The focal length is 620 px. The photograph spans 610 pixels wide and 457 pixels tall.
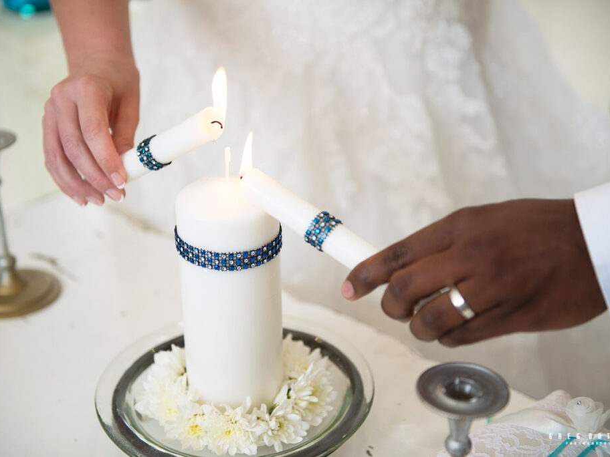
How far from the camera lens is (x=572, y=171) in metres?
1.15

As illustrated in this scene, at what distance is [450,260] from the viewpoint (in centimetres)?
43

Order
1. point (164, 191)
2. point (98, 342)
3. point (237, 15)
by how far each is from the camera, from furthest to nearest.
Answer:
point (164, 191) > point (237, 15) > point (98, 342)

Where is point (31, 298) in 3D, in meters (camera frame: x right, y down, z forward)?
(-0.36, 0.09, 0.83)

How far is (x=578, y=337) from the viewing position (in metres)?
1.11

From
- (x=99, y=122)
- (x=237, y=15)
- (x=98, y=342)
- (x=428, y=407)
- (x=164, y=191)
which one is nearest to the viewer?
(x=428, y=407)

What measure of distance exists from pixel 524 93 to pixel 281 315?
0.76m

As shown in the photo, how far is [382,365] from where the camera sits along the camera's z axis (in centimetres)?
72

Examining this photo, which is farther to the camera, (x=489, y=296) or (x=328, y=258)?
(x=328, y=258)

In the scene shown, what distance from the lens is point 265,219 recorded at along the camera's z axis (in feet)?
1.58

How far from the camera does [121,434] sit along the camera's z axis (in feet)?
1.70

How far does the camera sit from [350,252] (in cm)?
44

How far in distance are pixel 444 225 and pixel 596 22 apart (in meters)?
1.10

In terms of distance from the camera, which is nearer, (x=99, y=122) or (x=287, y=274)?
(x=99, y=122)

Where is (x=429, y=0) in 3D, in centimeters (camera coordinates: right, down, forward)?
(18, -33, 91)

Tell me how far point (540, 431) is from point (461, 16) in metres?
0.65

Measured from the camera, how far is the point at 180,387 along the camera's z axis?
21.7 inches

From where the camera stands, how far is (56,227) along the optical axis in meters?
1.00

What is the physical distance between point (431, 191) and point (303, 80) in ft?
0.86

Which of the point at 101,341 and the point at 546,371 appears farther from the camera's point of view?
the point at 546,371

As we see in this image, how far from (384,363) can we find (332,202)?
330 millimetres

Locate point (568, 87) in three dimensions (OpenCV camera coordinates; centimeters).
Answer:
(48, -26, 113)

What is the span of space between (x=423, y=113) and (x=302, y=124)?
0.60 feet
